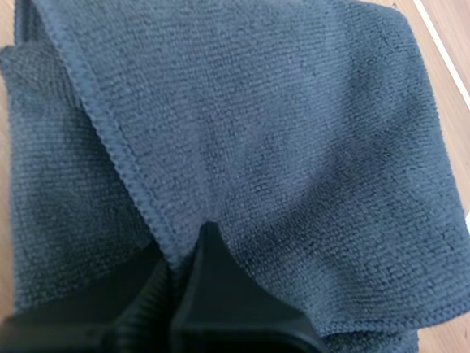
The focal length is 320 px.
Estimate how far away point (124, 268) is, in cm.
8.2
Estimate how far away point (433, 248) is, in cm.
12.3
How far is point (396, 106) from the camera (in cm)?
14.8
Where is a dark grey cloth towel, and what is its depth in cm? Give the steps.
Location: (287, 125)
Edges: (11, 155), (454, 182)
Apparent size = √((454 − 11)² + (182 − 155)²) = 444 px
Actual size ≈ 17.6 cm
Depth = focal length × actual size / apparent size = 320 × 17.6 / 444 = 12.7 cm
